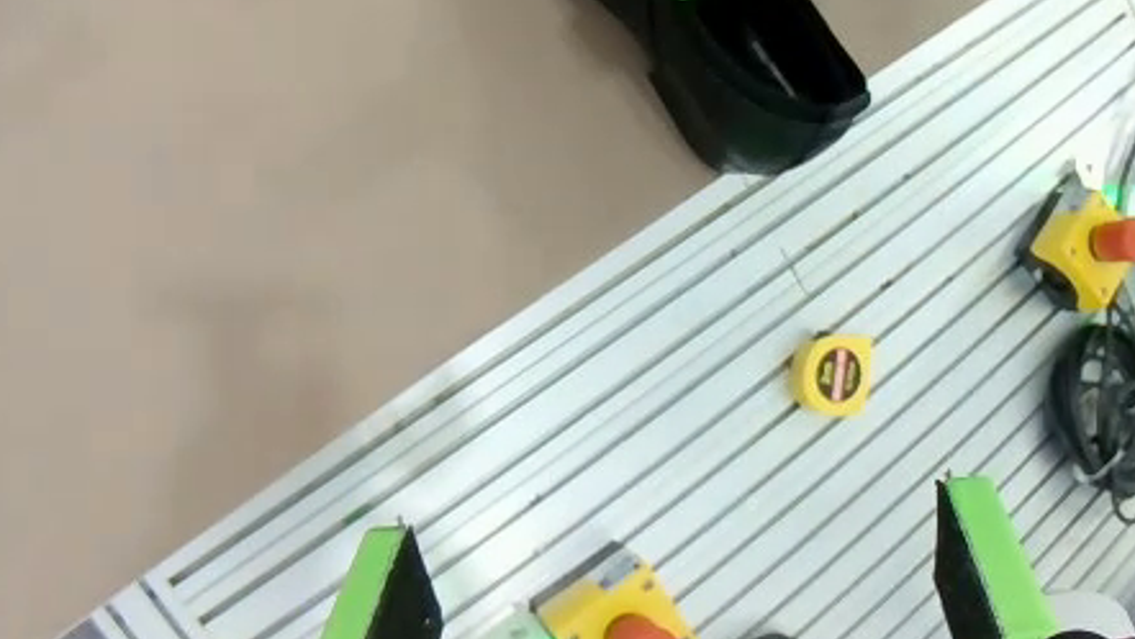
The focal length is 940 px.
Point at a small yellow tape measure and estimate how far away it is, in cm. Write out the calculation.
Pixel: (833, 363)
Edge pixels: (833, 337), (833, 417)
Size in the image = 417 - 337 = 80 px
Actual size ≈ 5.7 cm
Depth = focal length * actual size / size in the image = 940 * 5.7 / 80 = 67.0 cm
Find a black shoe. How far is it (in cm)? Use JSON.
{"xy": [758, 85], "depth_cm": 41.1}
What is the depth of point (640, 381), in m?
0.622
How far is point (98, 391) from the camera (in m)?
0.365
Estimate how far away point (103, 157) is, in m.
0.369
